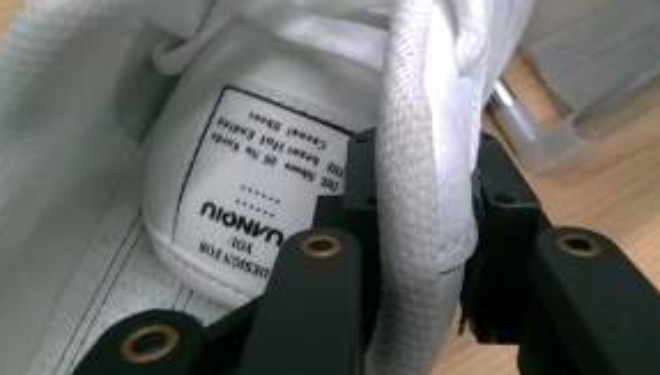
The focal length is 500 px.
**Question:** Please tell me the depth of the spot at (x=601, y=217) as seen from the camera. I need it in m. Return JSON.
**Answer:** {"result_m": 0.179}

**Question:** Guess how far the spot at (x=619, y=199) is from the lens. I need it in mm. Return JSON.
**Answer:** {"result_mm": 182}

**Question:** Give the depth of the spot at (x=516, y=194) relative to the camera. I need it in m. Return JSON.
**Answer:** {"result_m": 0.081}

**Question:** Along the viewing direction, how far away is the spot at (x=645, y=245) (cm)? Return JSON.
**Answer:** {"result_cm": 17.8}

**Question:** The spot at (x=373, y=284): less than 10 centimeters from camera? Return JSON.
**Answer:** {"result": true}

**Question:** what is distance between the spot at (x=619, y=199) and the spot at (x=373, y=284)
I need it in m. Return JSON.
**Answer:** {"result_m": 0.145}

